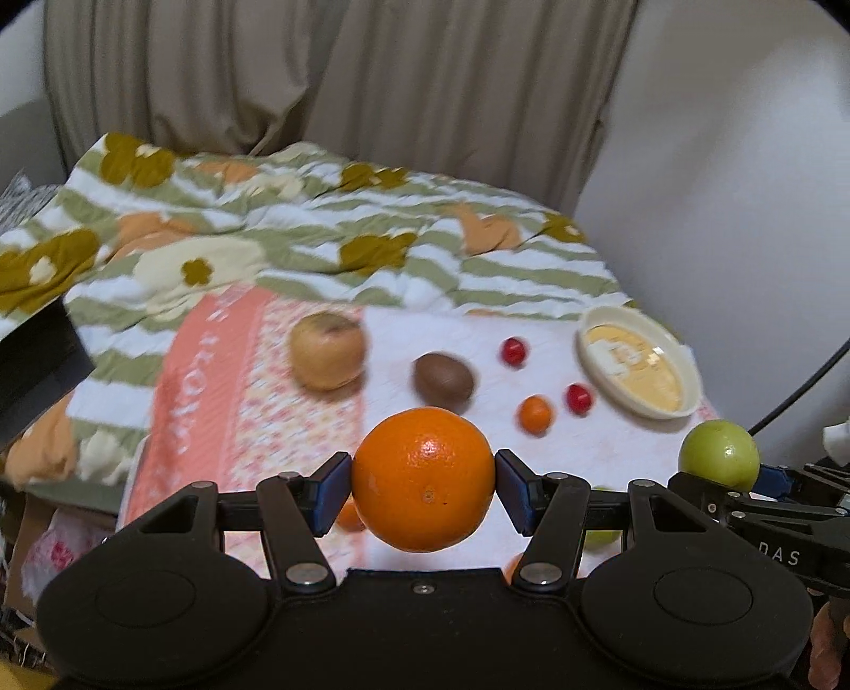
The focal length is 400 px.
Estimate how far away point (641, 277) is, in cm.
111.6
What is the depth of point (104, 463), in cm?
45.7
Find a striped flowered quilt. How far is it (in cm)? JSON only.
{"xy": [302, 221], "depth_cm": 85.8}
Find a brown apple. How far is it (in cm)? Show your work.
Position in the image: (325, 343)
Endpoints: (328, 311), (328, 390)
Span in pixels = 390 - 311 = 79 px
Physical span ≈ 6.9 cm
Depth = focal length · physical span / span in pixels = 400 · 6.9 / 79 = 34.9 cm
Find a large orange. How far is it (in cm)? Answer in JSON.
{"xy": [423, 470], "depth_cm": 12.7}
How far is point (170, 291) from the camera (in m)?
0.64
